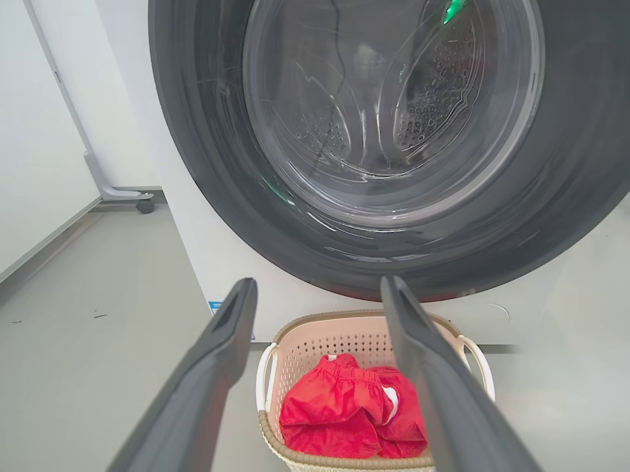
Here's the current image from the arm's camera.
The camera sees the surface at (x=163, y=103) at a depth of 36.7 centimetres.
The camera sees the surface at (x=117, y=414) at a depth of 44.3 centimetres.
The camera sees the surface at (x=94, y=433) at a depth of 41.7 centimetres.
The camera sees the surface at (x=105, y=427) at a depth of 42.6 centimetres.
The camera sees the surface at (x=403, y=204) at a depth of 40.8 centimetres.
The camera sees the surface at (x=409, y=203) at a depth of 40.6 centimetres.
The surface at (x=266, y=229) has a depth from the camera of 42.2 centimetres.
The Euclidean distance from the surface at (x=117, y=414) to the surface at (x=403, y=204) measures 49.8 centimetres.
